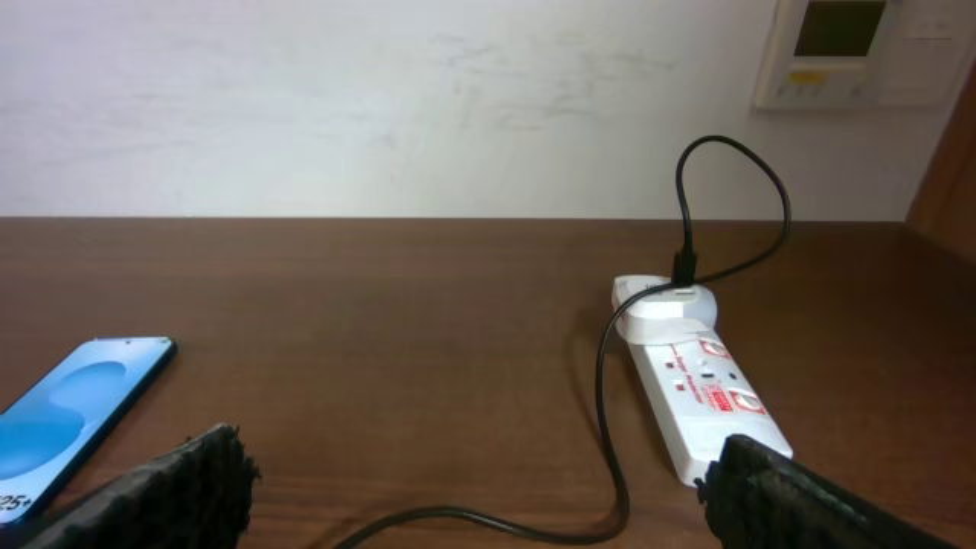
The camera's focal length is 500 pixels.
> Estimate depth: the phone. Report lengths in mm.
312mm.
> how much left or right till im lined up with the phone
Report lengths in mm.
Left: 273mm.
